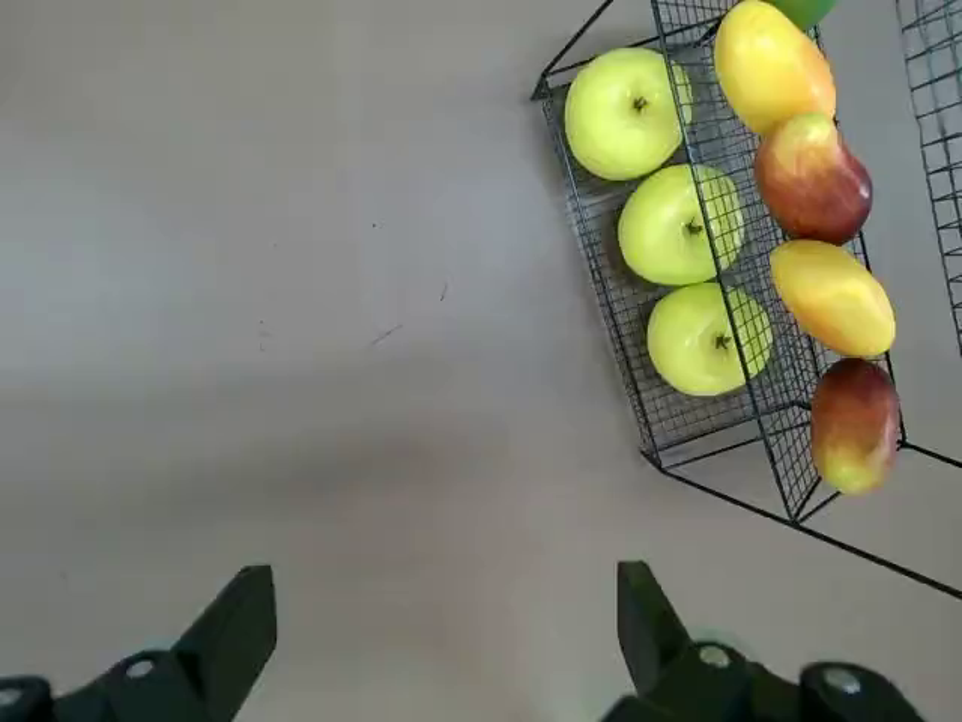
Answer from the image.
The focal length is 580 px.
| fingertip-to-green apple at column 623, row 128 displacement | right 12.5cm, up 21.2cm and forward 36.0cm |
